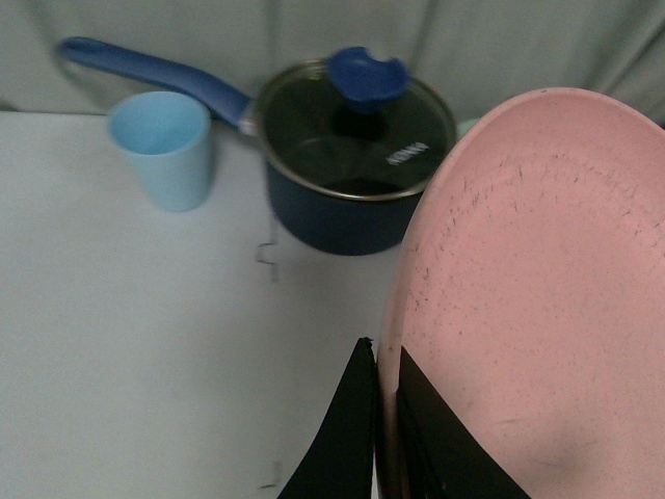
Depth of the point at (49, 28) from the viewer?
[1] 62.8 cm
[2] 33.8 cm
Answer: [2]
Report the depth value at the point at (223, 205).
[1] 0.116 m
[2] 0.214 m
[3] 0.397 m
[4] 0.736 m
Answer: [3]
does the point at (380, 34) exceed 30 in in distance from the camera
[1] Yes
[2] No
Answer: [2]
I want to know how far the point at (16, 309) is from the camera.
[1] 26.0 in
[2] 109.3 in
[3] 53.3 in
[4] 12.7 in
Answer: [4]
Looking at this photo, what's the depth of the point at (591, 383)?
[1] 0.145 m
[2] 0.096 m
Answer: [1]
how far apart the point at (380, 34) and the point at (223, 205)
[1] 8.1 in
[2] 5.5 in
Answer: [1]
